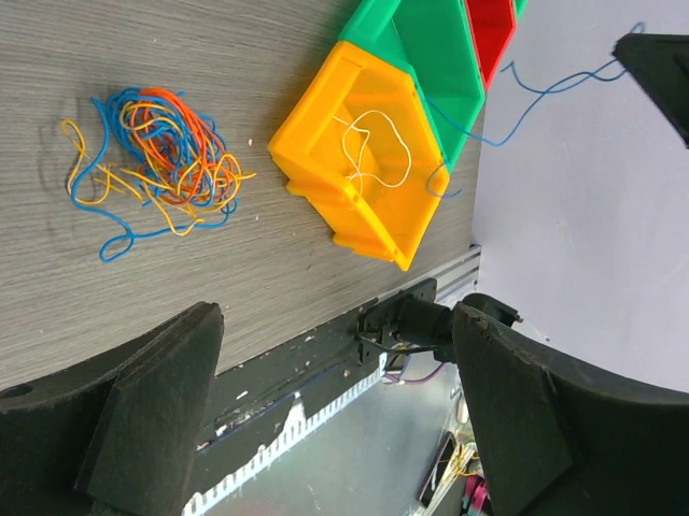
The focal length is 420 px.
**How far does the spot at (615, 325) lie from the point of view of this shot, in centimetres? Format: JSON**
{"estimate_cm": 71.8}

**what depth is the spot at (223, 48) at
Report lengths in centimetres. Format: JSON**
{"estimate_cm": 29.9}

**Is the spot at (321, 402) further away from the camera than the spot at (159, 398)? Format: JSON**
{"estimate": true}

